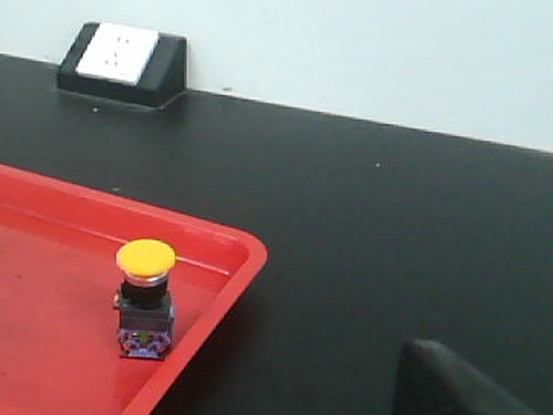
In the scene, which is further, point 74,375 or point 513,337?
point 513,337

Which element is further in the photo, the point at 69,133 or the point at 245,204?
the point at 69,133

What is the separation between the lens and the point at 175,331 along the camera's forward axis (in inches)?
21.16

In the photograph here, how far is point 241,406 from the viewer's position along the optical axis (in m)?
0.482

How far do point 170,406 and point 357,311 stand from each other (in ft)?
0.589

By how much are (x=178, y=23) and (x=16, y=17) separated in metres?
0.252

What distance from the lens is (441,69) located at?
0.902m

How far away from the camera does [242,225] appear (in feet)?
2.268

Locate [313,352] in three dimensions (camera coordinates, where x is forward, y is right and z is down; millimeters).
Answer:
(539, 25, 102)

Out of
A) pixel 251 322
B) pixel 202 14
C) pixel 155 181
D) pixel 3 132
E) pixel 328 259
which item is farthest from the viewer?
pixel 202 14

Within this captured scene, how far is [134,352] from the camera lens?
50.5 centimetres

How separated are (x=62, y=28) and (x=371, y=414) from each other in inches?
29.41

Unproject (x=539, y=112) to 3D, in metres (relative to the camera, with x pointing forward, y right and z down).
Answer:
(0.893, 0.292, -0.106)

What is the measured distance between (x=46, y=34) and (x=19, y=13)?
0.164 ft

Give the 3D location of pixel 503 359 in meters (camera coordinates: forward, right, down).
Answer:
(0.560, 0.158, 0.107)

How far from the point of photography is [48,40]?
1043 mm

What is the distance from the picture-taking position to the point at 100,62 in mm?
949

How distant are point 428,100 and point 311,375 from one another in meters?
0.498

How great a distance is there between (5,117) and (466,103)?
0.539 meters

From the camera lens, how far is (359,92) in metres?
0.943

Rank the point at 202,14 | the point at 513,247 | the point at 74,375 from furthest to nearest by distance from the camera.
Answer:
the point at 202,14 > the point at 513,247 > the point at 74,375

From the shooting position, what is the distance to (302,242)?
2.212 feet
